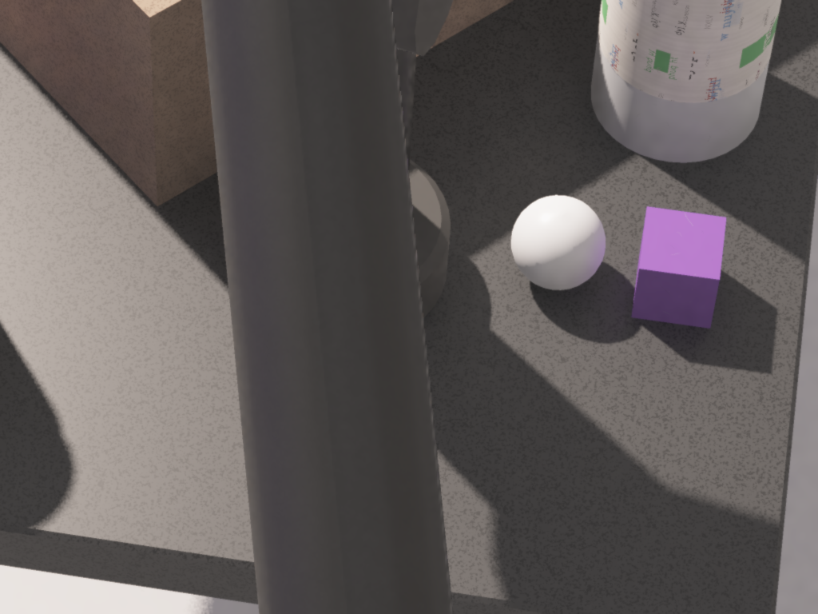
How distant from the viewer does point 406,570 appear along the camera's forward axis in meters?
0.833

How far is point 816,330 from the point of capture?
2204 mm

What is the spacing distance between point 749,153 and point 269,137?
56.5 cm

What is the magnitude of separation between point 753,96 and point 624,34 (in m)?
0.071

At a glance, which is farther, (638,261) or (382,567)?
(638,261)

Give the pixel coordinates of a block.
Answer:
(679, 267)

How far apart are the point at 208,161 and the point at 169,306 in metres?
0.073

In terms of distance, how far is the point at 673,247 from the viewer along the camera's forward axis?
51.12 inches

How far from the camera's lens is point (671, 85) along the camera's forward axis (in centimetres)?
133.1

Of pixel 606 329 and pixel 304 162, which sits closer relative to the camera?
pixel 304 162

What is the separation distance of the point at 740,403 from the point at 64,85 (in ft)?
1.071

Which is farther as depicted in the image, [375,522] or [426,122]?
[426,122]

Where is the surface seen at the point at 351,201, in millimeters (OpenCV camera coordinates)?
(-16, -29, 840)

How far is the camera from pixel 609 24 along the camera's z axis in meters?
1.335

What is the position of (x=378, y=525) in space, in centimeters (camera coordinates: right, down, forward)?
(-0.8, 5.8, 83.1)

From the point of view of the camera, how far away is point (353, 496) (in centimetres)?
83.1

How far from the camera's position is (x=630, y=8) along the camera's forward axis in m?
1.311

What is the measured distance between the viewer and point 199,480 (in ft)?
4.132
